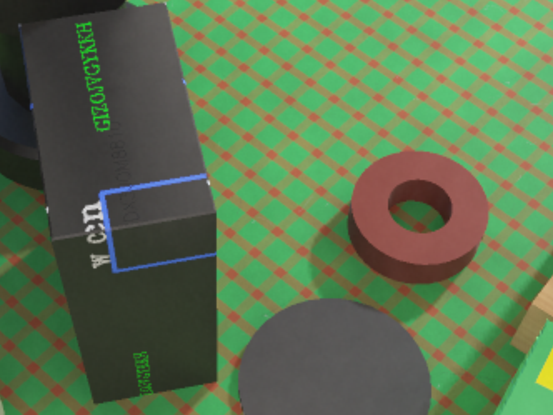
Q1. i need the depth for the box located at (125, 199)
In m, please. Digits only.
A1. 0.373

Q2. Please report the distance between the lens and point (480, 122). In m, please. Digits only.
A2. 0.586

Q3. Need depth of point (9, 77) from the camera. In m, please. Digits only.
A3. 0.521

Q4. How big is the depth gap between point (262, 359) and point (45, 92), in m? Digits only.
A4. 0.097

Q5. distance camera point (132, 259)
In m, please. Digits only.
A5. 0.384

